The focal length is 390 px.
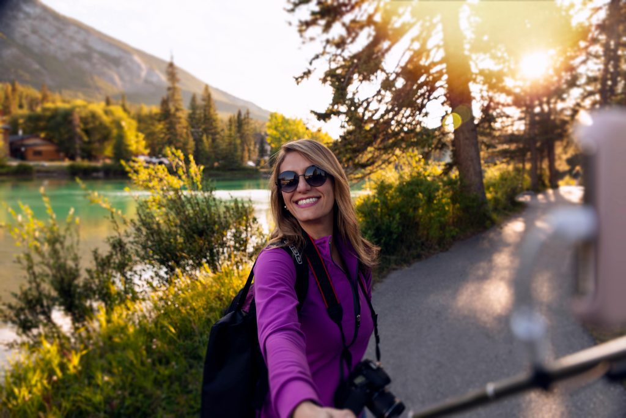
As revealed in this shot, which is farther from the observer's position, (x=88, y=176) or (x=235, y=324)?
(x=88, y=176)

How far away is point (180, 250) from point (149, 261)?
62cm

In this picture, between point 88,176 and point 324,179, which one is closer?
point 324,179

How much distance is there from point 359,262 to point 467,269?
429 cm

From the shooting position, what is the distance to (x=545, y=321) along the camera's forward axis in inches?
17.9

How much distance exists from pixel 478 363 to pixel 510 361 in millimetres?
305

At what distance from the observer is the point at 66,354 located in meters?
5.61

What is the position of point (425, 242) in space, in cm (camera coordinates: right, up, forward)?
(226, -68, 796)

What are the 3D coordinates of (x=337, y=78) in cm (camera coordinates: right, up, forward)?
(54, 285, 863)

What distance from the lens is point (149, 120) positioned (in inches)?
3054

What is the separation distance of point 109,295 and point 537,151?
37.9 ft

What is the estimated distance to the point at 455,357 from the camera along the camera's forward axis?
4254mm

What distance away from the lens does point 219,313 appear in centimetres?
488

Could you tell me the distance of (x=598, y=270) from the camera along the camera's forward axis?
1.13 ft

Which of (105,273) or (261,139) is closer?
(105,273)

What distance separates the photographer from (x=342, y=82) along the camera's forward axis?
8.63 meters

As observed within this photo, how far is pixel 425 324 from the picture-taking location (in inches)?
190

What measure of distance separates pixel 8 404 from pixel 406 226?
21.6ft

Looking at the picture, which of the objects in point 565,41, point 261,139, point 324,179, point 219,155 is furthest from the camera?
point 219,155

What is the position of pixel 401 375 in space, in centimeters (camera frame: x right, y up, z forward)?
(93, -174, 414)

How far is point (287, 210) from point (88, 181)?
6274 centimetres

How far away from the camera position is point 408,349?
452cm

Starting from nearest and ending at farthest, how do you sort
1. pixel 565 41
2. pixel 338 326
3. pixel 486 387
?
pixel 486 387
pixel 338 326
pixel 565 41
